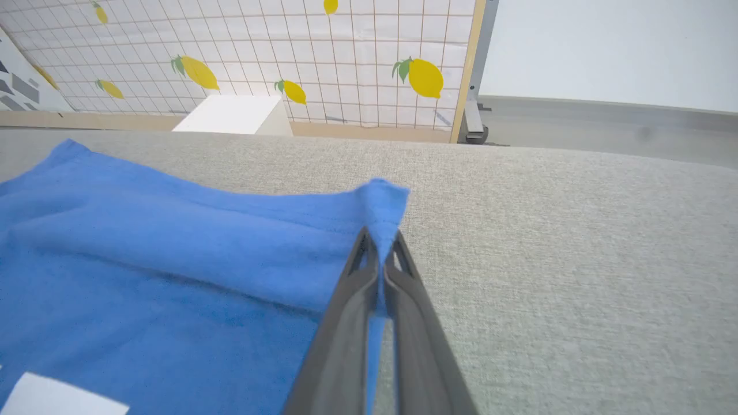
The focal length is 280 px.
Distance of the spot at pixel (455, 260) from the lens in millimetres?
162 mm
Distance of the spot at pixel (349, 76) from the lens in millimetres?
694 mm
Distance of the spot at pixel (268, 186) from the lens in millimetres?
213 mm
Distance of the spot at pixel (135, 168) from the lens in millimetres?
218 mm
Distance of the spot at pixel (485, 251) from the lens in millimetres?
167 mm
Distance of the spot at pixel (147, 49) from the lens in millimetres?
715 mm
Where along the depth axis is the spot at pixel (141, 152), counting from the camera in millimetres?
255 mm
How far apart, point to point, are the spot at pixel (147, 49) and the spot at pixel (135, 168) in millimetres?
740 mm
